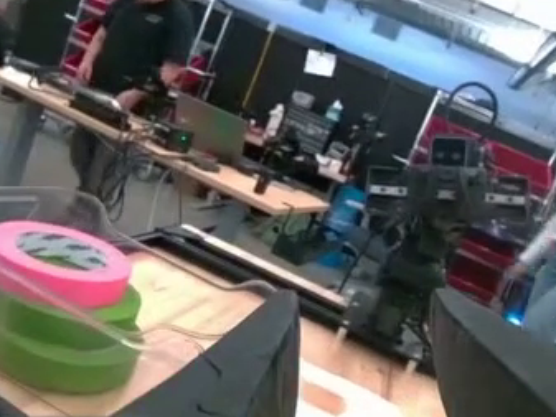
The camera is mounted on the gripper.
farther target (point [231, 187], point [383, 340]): point [231, 187]
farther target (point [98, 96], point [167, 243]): point [98, 96]
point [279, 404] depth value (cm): 8
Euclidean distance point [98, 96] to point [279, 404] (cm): 282
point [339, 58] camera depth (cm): 483
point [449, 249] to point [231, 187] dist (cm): 153
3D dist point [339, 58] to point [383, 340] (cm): 436
